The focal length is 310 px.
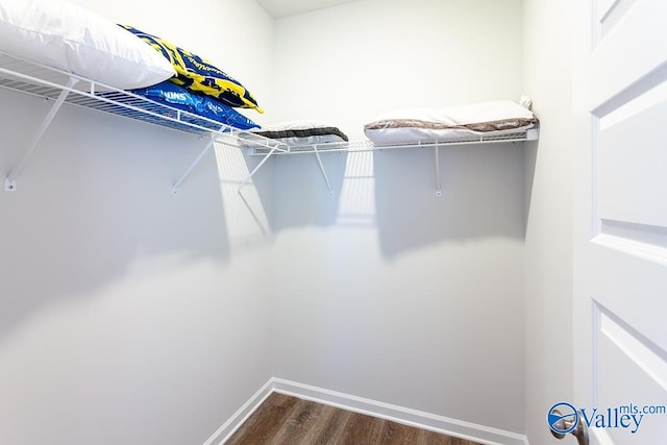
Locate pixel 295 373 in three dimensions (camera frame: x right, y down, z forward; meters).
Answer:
(-0.27, 1.07, 2.16)

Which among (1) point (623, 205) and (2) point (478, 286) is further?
(2) point (478, 286)

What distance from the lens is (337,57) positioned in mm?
2000

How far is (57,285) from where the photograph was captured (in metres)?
1.01

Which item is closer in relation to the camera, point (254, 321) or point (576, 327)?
point (576, 327)

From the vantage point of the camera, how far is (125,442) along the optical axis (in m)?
1.21

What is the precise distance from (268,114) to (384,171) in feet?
3.03

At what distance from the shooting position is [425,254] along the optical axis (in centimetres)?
184

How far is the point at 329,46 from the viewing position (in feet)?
6.61

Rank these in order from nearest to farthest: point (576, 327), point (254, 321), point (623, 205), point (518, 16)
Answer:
1. point (623, 205)
2. point (576, 327)
3. point (518, 16)
4. point (254, 321)

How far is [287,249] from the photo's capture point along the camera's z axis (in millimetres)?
2168

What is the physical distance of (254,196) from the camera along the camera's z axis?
1997mm

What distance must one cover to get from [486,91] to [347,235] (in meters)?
1.15

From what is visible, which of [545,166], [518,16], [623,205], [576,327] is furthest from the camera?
[518,16]

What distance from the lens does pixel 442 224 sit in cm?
180

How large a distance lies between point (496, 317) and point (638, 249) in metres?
1.41

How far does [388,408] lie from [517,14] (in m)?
2.38

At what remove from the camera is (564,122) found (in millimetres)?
1006

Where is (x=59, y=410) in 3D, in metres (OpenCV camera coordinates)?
(-0.91, 0.62, 1.01)

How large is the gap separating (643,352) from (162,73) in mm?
1181

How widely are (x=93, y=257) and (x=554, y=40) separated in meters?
1.82

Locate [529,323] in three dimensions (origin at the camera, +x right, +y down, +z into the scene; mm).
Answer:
(986, 507, 1534)

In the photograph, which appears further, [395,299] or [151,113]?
[395,299]
